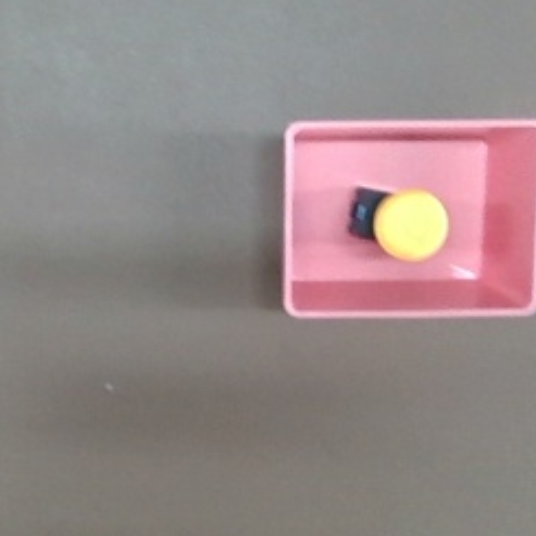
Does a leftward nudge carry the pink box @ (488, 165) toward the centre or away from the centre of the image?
toward the centre
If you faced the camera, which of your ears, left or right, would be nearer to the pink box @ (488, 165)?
left
